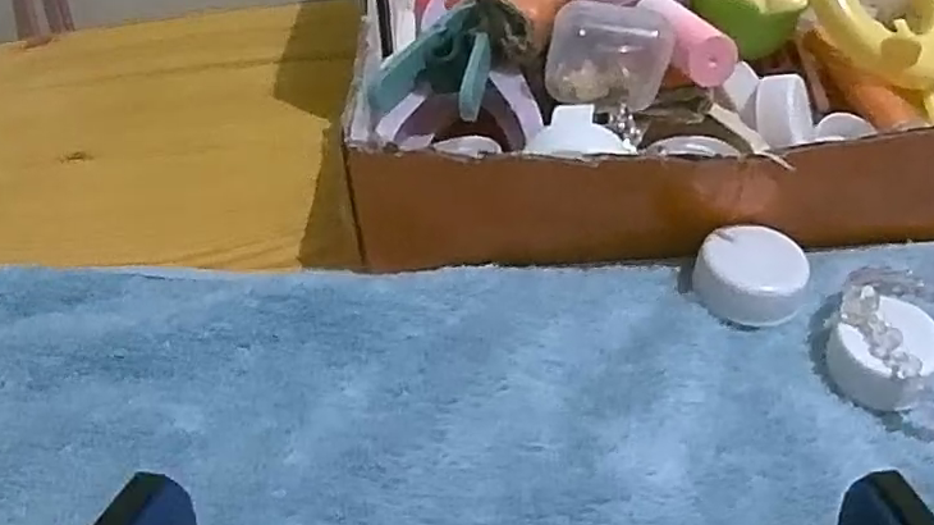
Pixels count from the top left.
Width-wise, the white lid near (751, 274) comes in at 31 millimeters.
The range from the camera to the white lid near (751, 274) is 200 millimeters.
